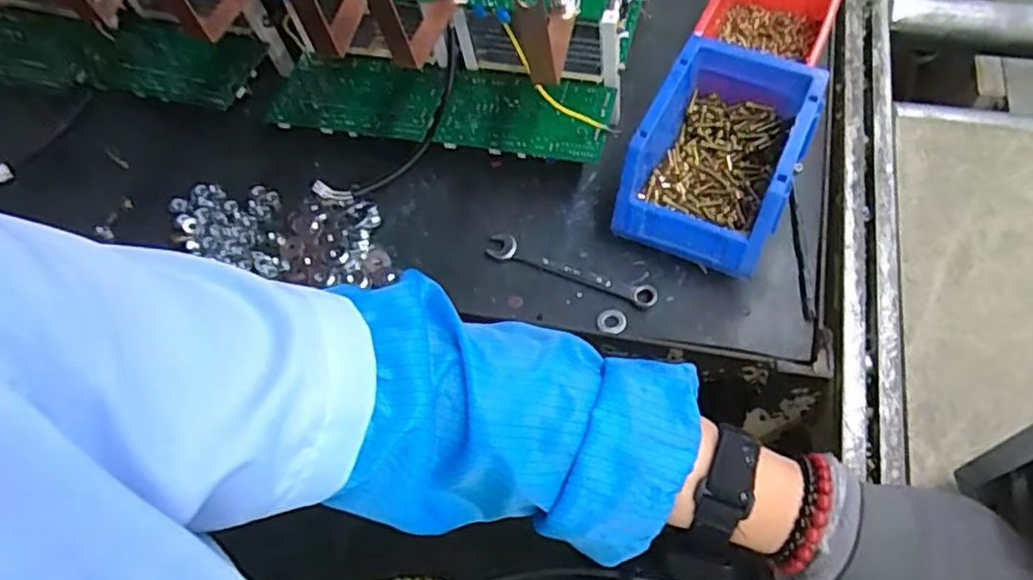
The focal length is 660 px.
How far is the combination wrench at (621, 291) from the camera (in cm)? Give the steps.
Edge pixels: (487, 242), (657, 300)
True size parallel to the image plane ≈ 12.9 cm
Size in pixels = √((657 − 487)² + (300 − 242)²) = 180 px
Depth = focal length × true size / size in pixels = 660 × 12.9 / 180 = 47.3 cm
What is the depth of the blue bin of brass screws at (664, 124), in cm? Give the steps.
Edge pixels: (753, 50), (679, 257)
True size parallel to the image plane ≈ 15.9 cm
Size in pixels = √((753 − 679)² + (257 − 50)²) = 220 px
Depth = focal length × true size / size in pixels = 660 × 15.9 / 220 = 47.7 cm
